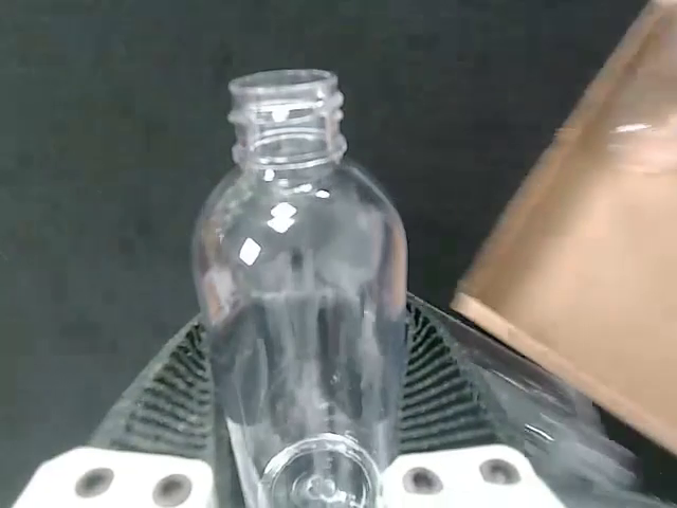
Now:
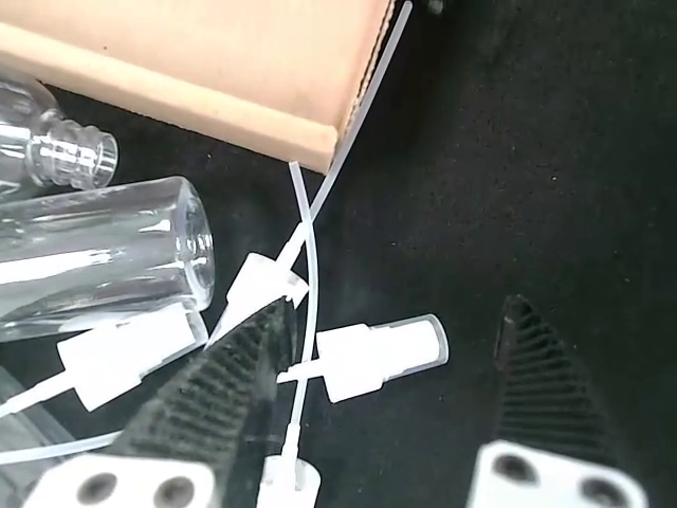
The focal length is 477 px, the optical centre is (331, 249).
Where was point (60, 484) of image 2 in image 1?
on the gripper
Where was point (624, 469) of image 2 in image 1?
on the gripper
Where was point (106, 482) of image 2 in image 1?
on the gripper
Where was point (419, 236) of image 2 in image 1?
out of view
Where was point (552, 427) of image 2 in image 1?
on the gripper
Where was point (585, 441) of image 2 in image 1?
on the gripper
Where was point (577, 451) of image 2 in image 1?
on the gripper
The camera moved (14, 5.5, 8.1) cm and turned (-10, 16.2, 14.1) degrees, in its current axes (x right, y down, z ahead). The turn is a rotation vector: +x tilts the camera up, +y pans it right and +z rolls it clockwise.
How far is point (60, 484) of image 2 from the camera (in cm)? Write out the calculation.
Same point in image 1: it moves with the camera, so can't triangulate
Estimated depth ≈ 7.4 cm
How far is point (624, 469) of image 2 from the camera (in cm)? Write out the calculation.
Same point in image 1: it moves with the camera, so can't triangulate
Estimated depth ≈ 7.6 cm
